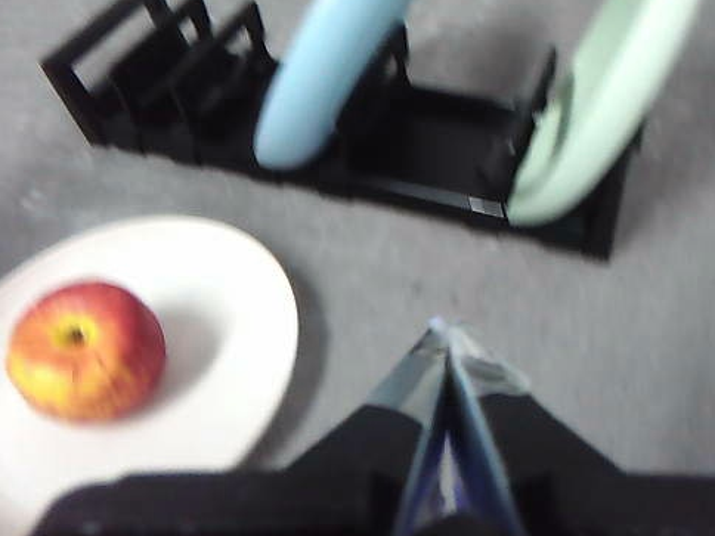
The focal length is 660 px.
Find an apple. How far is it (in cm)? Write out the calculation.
Location: (87, 346)
Endpoints: (85, 282), (85, 420)
Span in the image = 420 − 282 = 138 px
Actual span ≈ 6.7 cm
Depth = focal length × actual span ÷ span in the image = 660 × 6.7 ÷ 138 = 32.0 cm
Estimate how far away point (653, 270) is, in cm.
41.0
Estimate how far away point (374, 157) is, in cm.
47.2
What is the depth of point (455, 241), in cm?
43.6
